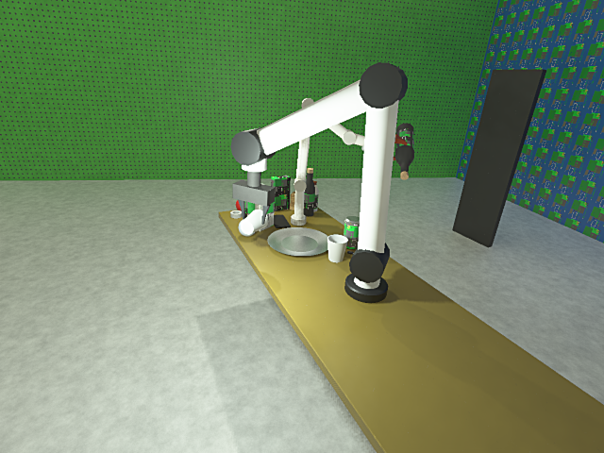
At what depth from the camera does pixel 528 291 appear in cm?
228.5

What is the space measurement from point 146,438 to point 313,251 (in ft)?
3.05

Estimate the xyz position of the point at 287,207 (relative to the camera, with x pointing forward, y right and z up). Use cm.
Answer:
(170.8, -7.5, 9.9)

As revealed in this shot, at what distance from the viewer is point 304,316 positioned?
0.94 m

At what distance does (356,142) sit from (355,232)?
15.28 inches

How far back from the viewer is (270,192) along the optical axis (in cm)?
107.2

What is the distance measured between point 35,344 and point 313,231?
57.97 inches

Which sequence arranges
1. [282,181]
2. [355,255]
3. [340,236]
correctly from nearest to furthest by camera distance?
[355,255]
[340,236]
[282,181]

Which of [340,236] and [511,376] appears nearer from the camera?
[511,376]

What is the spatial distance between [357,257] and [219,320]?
1159mm

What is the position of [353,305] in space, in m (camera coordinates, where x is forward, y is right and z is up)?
(1.001, 0.154, -0.236)

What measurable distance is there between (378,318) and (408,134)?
84.4 cm

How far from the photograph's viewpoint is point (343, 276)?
1.15 m

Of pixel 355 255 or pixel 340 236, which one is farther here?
pixel 340 236

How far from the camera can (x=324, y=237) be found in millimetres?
1394

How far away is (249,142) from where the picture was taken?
3.222ft

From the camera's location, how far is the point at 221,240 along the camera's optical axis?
2.76 m

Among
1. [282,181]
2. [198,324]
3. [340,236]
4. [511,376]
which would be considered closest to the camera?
[511,376]

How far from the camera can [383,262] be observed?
0.96 metres

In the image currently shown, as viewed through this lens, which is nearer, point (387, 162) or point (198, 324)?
point (387, 162)

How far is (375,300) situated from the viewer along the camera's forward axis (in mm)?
1009

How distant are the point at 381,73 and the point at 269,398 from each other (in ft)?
4.28

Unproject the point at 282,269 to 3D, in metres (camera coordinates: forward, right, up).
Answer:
(1.169, -0.068, -0.151)
